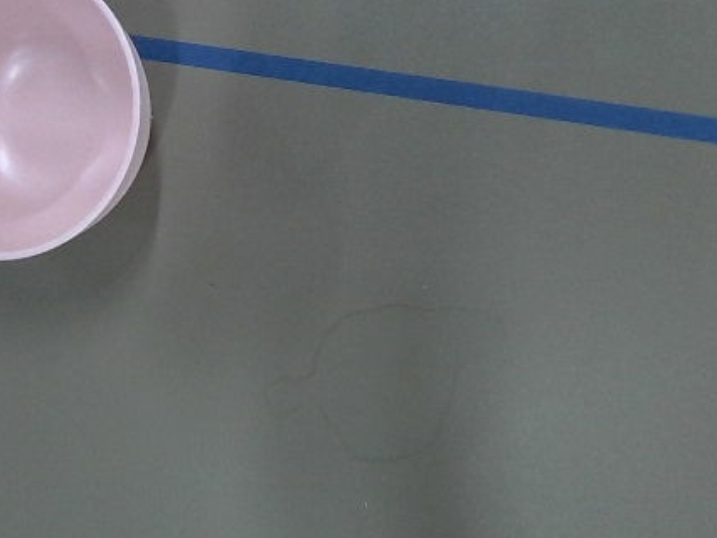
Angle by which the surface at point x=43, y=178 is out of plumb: 69°
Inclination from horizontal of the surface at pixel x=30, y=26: 63°
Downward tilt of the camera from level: 84°
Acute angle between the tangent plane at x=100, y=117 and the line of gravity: 81°
